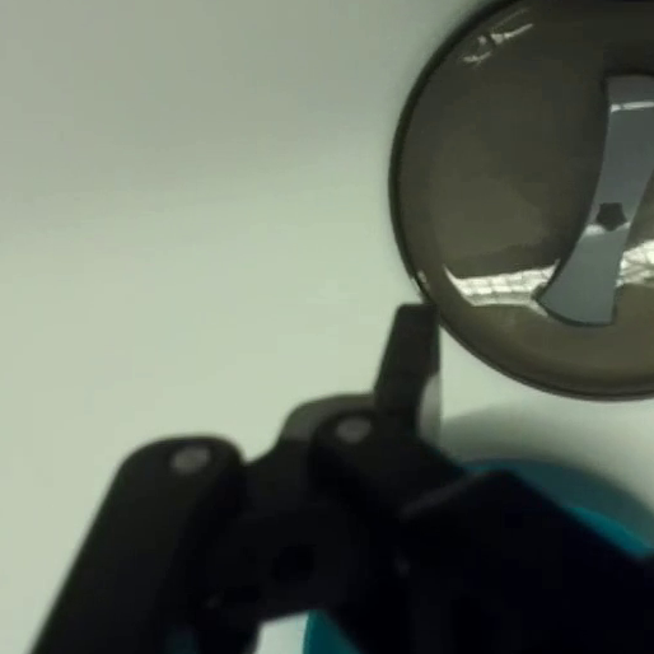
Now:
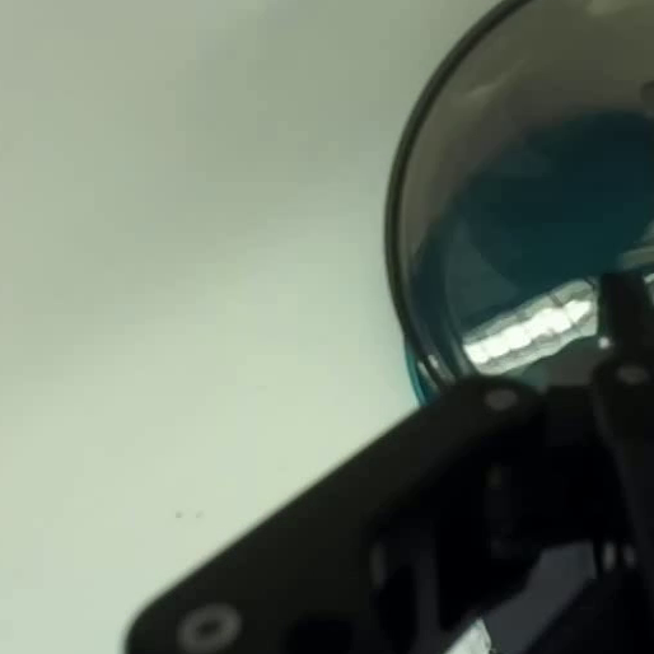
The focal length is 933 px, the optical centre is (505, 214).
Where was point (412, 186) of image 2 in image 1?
hidden
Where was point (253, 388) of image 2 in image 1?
hidden
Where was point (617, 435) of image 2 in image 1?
on the gripper
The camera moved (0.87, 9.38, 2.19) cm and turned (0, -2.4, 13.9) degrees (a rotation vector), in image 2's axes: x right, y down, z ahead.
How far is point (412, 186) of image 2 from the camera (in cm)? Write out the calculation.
In image 1: hidden, so can't triangulate
Depth by eye ≈ 18.5 cm
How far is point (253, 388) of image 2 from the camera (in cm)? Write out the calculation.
In image 1: hidden, so can't triangulate
Depth by eye ≈ 27.0 cm
